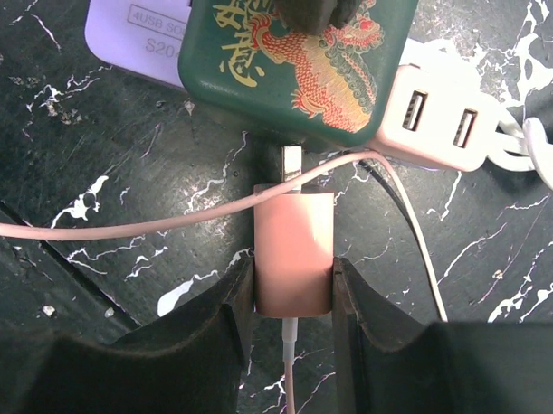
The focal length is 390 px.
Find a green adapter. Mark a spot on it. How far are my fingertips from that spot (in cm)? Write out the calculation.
Where the fingertips would meet: pixel (293, 267), depth ≈ 14.9 cm
Green adapter: pixel (293, 86), depth ≈ 10.0 cm
Forward = object depth - fingertip depth = 10.0 - 14.9 = -4.9 cm
Right of the fingertips ≈ 0.2 cm
Down from the fingertips ≈ -5.2 cm
Distance = √(forward² + right² + down²) = √((-4.9)² + 0.2² + (-5.2)²) = 7.1 cm
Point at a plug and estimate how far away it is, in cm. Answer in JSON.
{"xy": [437, 127], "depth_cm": 12.4}
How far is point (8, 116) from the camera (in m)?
0.18
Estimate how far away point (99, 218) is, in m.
0.19
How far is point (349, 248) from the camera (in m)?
0.21
